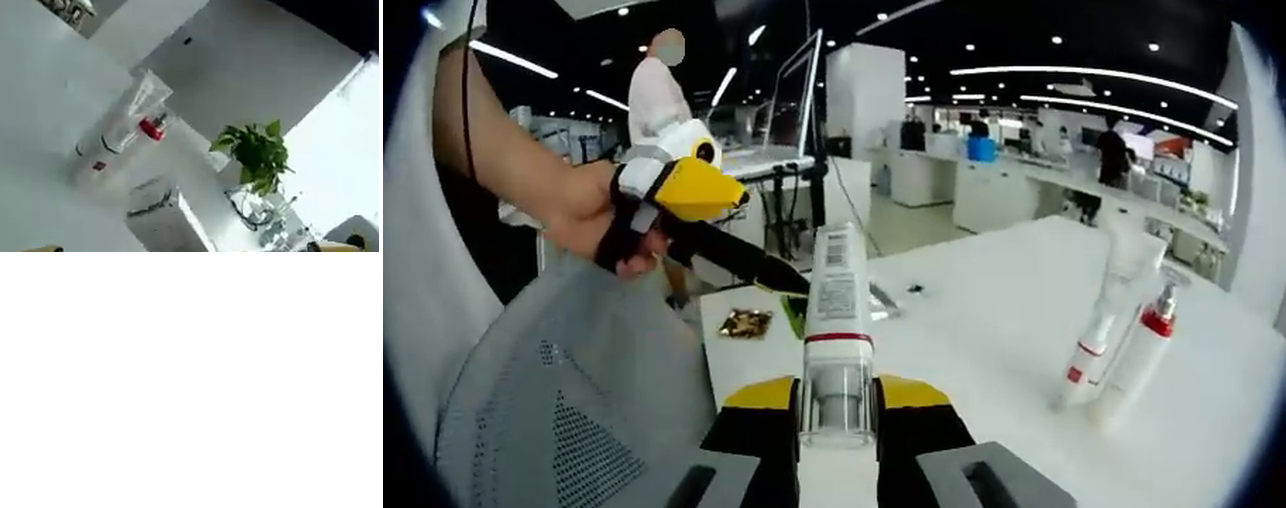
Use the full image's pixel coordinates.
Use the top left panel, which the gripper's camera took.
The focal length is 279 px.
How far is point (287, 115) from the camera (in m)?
2.812
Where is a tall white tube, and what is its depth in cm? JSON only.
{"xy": [107, 148], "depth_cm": 35.4}
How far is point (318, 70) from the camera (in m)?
2.847
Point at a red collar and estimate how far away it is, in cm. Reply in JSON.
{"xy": [153, 129], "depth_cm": 40.5}
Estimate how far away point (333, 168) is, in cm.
242.2
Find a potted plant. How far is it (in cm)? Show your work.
Pixel: (256, 151)
Edges: (245, 124), (256, 194)
Apparent size = √((256 − 245)² + (194 − 124)²) = 71 px
Actual size ≈ 34.1 cm
Distance = focal length × actual size ÷ apparent size = 279 × 34.1 ÷ 71 = 134.0 cm
